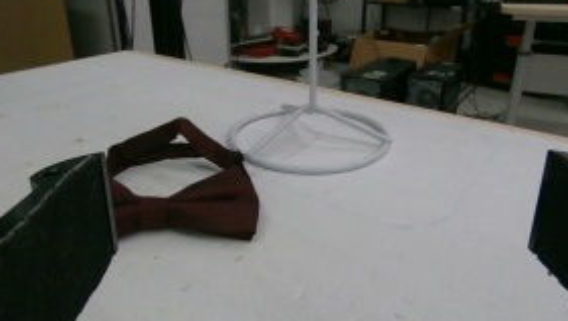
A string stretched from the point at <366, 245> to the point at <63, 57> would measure 214 centimeters.
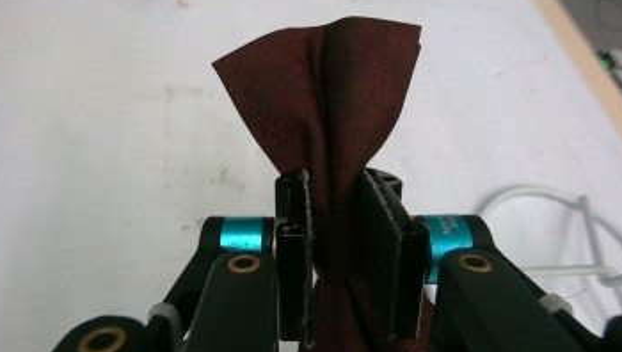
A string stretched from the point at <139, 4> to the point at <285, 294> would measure 29 centimeters.
